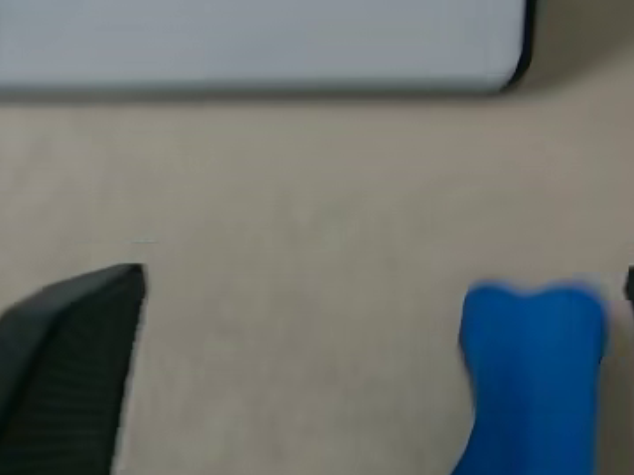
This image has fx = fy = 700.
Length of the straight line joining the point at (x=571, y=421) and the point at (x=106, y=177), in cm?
I'd say 17.5 centimeters.
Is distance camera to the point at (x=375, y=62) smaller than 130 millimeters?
no
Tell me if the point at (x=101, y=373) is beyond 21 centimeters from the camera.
no
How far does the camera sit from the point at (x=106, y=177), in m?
Looks like 0.254 meters.
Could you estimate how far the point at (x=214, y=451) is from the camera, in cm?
18.7 centimeters, roughly.
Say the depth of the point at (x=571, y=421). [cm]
Roughly 16.4 centimeters.
